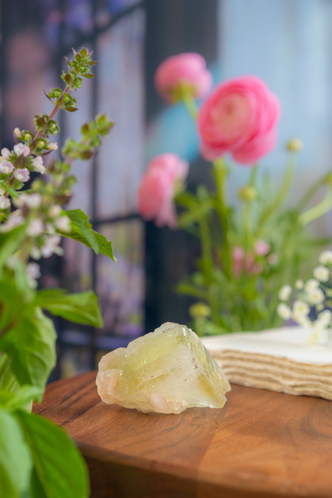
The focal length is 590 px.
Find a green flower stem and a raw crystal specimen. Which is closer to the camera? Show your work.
Green flower stem: pixel (222, 210), depth ≈ 42.0 cm
Raw crystal specimen: pixel (162, 373), depth ≈ 23.8 cm
Depths: 23.8 < 42.0
Closer to the camera: raw crystal specimen
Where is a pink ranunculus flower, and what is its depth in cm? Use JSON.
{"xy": [239, 120], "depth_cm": 38.2}
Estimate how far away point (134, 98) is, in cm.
51.5
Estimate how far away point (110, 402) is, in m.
0.242
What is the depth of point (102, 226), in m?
0.509
